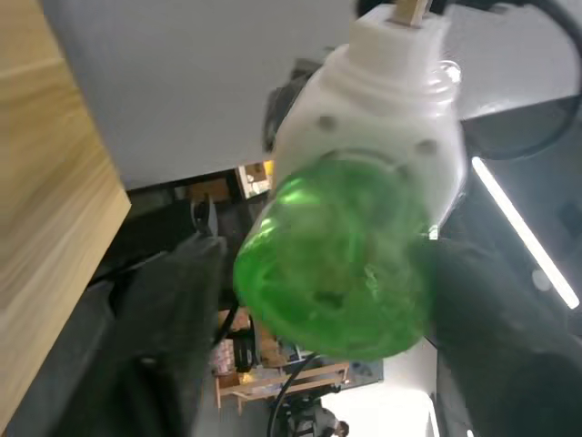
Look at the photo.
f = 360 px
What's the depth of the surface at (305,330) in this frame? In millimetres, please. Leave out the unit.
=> 82
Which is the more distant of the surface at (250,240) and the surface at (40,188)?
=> surface at (40,188)
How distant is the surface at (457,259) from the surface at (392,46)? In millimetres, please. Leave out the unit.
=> 51
